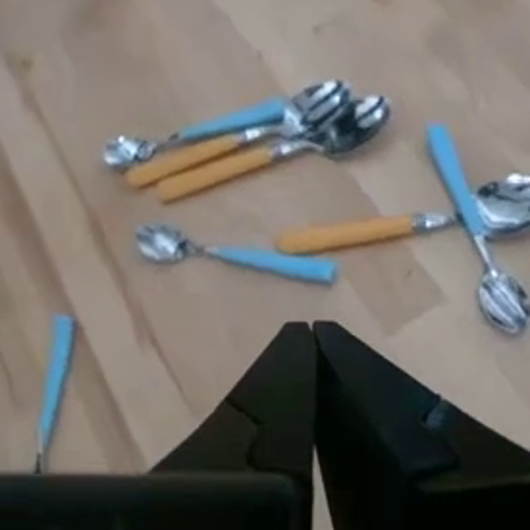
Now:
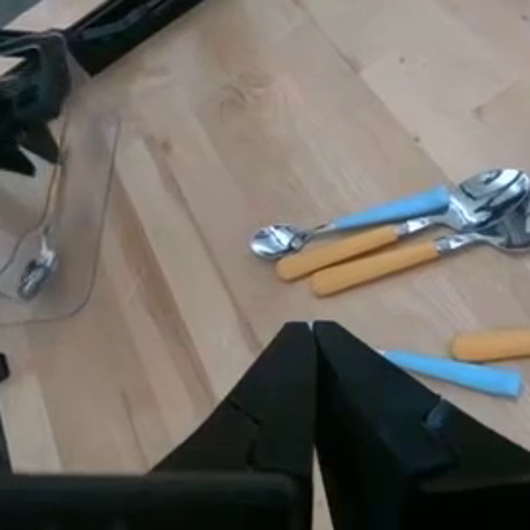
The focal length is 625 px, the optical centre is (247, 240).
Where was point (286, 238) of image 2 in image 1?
[133, 148]
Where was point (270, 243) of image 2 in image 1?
[119, 154]
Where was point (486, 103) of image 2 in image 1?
[322, 21]
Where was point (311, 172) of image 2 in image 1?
[162, 87]
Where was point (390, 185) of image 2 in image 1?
[233, 98]
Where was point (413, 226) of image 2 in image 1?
[251, 135]
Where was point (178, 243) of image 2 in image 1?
[35, 157]
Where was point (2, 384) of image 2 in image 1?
out of view
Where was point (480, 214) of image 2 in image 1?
[308, 122]
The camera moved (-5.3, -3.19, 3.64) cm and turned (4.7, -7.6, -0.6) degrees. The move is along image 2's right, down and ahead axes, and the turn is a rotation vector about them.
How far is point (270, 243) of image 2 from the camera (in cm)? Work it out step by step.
Match in image 1: (119, 154)
Lens distortion: small
Without the rotation = (119, 154) rotated by (-4.7, 7.6, 0.6) degrees = (205, 206)
Disparity in x = 205 - 270 = -65 px
Pixels from centre = 205 - 247 = -42 px
Depth = (focal length * move right - pixels from centre * move ahead) / disparity = (625 * (-5.3) - (-42) * 3.64) / (-65) = (-3312.5 - (-152.88)) / (-65) = -3159.62 / (-65) = 48.6 cm
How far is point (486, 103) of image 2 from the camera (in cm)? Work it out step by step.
Match in image 1: (322, 21)
Lens distortion: small
Without the rotation = (322, 21) rotated by (-4.7, 7.6, 0.6) degrees = (407, 74)
Disparity in x = 407 - 486 = -79 px
Pixels from centre = 407 - 247 = 160 px
Depth = (focal length * move right - pixels from centre * move ahead) / disparity = (625 * (-5.3) - 160 * 3.64) / (-79) = (-3312.5 - 582.4) / (-79) = -3894.9 / (-79) = 49.3 cm
